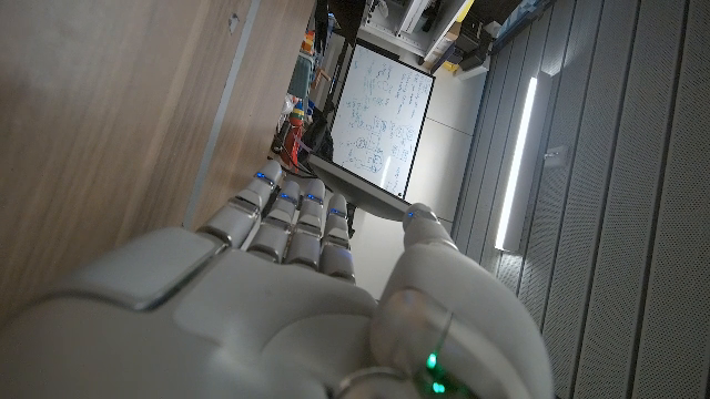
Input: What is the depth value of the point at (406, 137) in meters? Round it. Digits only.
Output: 2.0
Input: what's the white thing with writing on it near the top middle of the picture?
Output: a whiteboard
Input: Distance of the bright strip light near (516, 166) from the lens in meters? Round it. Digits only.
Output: 1.7
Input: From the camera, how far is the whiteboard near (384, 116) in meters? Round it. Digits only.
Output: 1.9
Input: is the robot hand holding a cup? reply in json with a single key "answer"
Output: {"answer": "no"}
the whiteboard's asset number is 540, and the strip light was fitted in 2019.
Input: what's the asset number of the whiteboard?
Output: 540
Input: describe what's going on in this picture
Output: a pale robot hand with small blue and green lights reaches out into an indoor room, and the view is tilted on its side. there's a wood-look surface on the left, a board covered in handwriting and some clutter further back. on the right is a grey panelled ceiling with a lit strip light.
